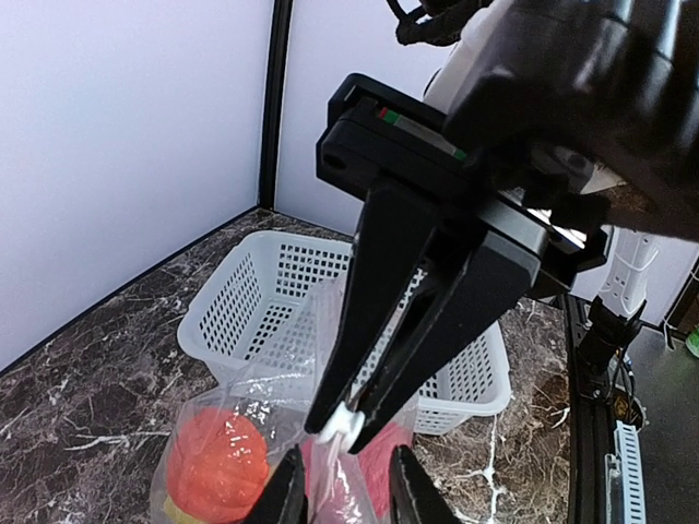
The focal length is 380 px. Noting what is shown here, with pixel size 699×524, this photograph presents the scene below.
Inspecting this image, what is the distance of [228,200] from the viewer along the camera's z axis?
0.792 meters

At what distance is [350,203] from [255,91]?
13.07 inches

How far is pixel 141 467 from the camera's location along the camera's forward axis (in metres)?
0.313

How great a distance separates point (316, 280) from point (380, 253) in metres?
0.463

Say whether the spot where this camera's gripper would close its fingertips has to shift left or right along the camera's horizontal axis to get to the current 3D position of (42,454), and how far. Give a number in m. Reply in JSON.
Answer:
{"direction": "left", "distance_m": 0.332}

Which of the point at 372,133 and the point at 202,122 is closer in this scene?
the point at 372,133

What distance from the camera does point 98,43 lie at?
1.246 feet

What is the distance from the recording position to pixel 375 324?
0.100 meters

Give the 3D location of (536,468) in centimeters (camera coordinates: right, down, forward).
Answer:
(23.7, 24.7, 36.2)

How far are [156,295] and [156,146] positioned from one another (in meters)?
0.246

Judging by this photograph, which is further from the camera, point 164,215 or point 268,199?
point 268,199

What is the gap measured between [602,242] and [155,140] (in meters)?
0.626

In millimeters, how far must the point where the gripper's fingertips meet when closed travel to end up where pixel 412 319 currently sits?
50

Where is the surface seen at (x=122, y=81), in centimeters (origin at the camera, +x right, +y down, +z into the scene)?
(-32.1, -26.9, 44.5)

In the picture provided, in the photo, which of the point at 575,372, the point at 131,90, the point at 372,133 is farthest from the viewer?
the point at 575,372

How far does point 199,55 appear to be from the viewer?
0.560 meters

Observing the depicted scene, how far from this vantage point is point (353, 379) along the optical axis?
105 millimetres

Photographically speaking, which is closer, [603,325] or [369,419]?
[369,419]

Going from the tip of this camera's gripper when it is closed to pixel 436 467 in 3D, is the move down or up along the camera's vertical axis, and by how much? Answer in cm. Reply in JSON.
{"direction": "down", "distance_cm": 17.3}

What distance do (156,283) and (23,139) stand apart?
31.8cm

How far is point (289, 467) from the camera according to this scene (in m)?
0.078

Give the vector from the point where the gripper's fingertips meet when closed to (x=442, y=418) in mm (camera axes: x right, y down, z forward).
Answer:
(102, 104, 258)

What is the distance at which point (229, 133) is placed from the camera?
2.358 ft

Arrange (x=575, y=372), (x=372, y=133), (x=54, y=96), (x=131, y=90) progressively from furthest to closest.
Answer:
(x=575, y=372) → (x=131, y=90) → (x=54, y=96) → (x=372, y=133)

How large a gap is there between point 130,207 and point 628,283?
0.753 metres

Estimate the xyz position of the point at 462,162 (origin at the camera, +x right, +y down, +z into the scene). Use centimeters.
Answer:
(3.4, -2.8, 9.7)

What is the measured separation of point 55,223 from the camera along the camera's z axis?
418 mm
